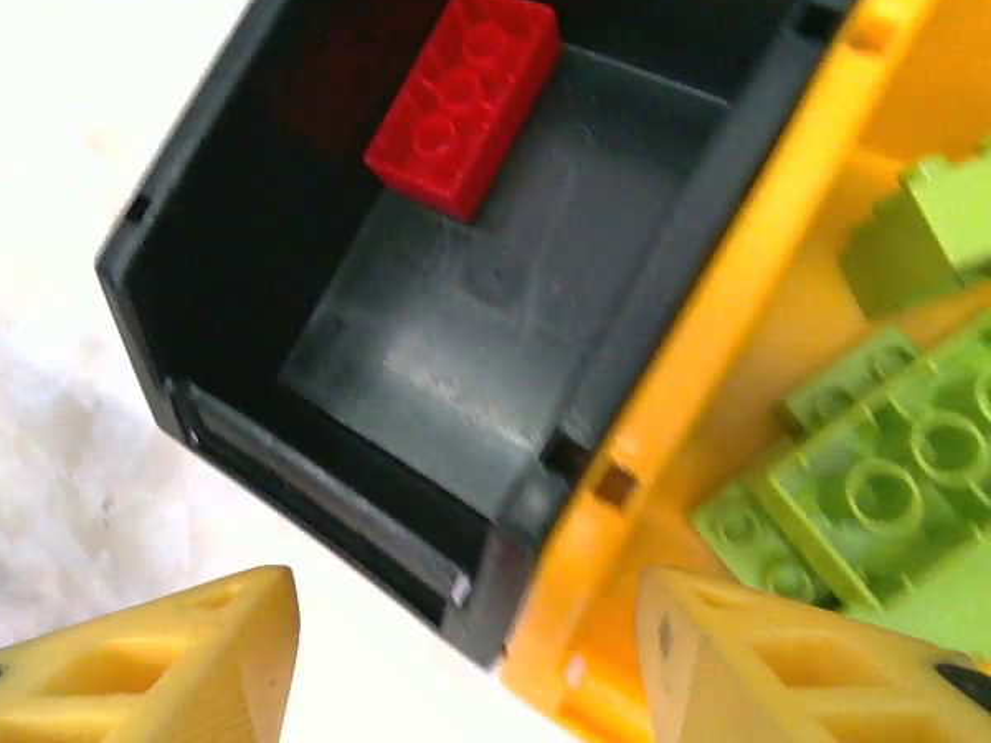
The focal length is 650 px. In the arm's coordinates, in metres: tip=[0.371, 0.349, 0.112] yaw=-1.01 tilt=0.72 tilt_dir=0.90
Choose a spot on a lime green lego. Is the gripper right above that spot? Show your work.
Lime green lego: at (886, 354)
Spot straight below the gripper: (507, 578)
Gap right in the picture ≈ 0.081 m
Gap up in the picture ≈ 0.047 m
Picture right, in the arm's axes = (cos(yaw), sin(yaw)) = (cos(-1.01), sin(-1.01)) = (0.532, -0.847)
Picture up, in the arm's axes = (-sin(yaw), cos(yaw)) = (0.847, 0.532)
Move = gap right × picture right + gap up × picture up = 0.081 × (0.532, -0.847) + 0.047 × (0.847, 0.532) = (0.083, -0.044) m
New position = tip + move = (0.371, 0.349) + (0.083, -0.044) = (0.454, 0.305) m
Distance to move = √(0.083² + (-0.044)²) = 0.094 m
Lined up (within 0.02 m)? 0.094 ≥ 0.02, so no
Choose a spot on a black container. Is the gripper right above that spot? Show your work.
Black container: at (408, 375)
Spot straight below the gripper: (507, 578)
Gap right in the picture ≈ -0.046 m
Gap up in the picture ≈ 0.053 m
Picture right, in the arm's axes = (cos(yaw), sin(yaw)) = (cos(-1.01), sin(-1.01)) = (0.532, -0.847)
Picture up, in the arm's axes = (-sin(yaw), cos(yaw)) = (0.847, 0.532)
Move = gap right × picture right + gap up × picture up = -0.046 × (0.532, -0.847) + 0.053 × (0.847, 0.532) = (0.020, 0.067) m
New position = tip + move = (0.371, 0.349) + (0.020, 0.067) = (0.391, 0.416) m
Distance to move = √(0.020² + 0.067²) = 0.070 m
Lined up (within 0.02 m)? 0.070 ≥ 0.02, so no
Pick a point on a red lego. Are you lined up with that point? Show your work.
Red lego: at (479, 75)
Spot straight below the gripper: (507, 578)
Gap right in the picture ≈ -0.015 m
Gap up in the picture ≈ 0.138 m
Picture right, in the arm's axes = (cos(yaw), sin(yaw)) = (cos(-1.01), sin(-1.01)) = (0.532, -0.847)
Picture up, in the arm's axes = (-sin(yaw), cos(yaw)) = (0.847, 0.532)
Move = gap right × picture right + gap up × picture up = -0.015 × (0.532, -0.847) + 0.138 × (0.847, 0.532) = (0.109, 0.086) m
New position = tip + move = (0.371, 0.349) + (0.109, 0.086) = (0.480, 0.435) m
Distance to move = √(0.109² + 0.086²) = 0.139 m
Lined up (within 0.02 m)? 0.139 ≥ 0.02, so no
